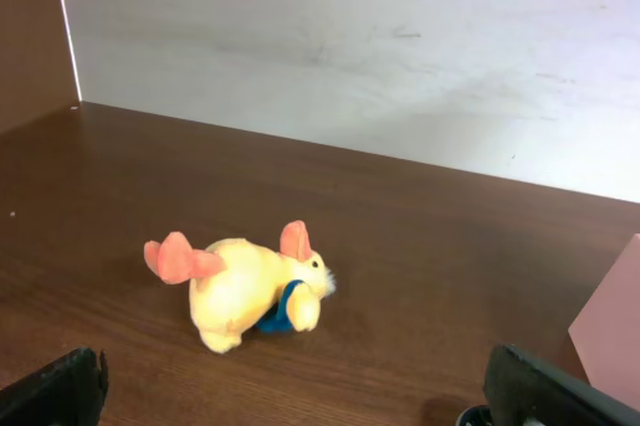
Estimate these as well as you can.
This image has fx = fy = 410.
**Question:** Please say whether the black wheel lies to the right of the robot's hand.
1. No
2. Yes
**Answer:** 2

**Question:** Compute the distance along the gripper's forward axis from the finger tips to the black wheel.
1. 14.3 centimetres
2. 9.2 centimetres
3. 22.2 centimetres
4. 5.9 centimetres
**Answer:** 2

